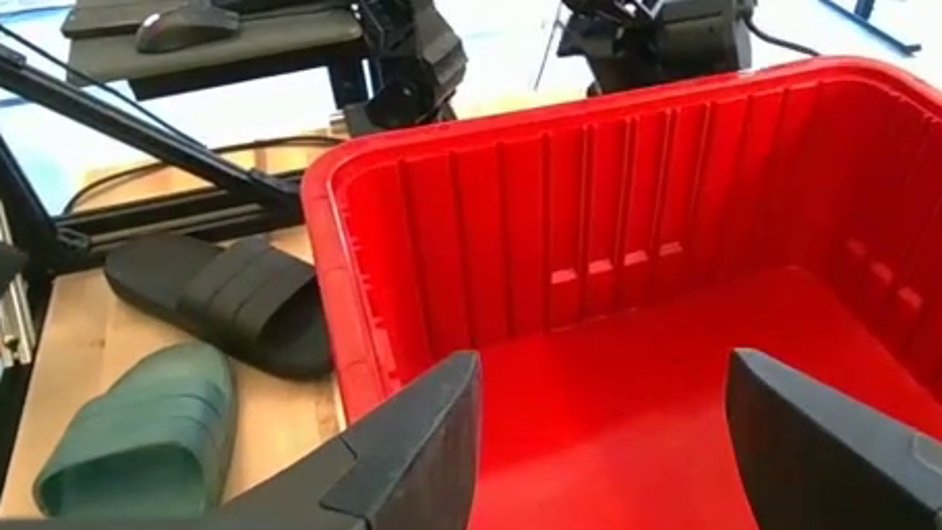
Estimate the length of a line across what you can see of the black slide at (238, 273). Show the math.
Actual size ≈ 9.7 cm
Edge pixels: (205, 340), (256, 238)
Apparent size = √((256 - 205)² + (340 - 238)²) = 114 px
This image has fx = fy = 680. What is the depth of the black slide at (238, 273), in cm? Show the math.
Distance = focal length · actual size / apparent size = 680 · 9.7 / 114 = 57.9 cm
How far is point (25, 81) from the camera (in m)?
0.527
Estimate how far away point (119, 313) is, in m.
0.585
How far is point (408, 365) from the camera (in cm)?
51.9
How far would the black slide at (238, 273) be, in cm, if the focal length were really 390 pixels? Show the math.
Distance = focal length · actual size / apparent size = 390 · 9.7 / 114 = 33.2 cm
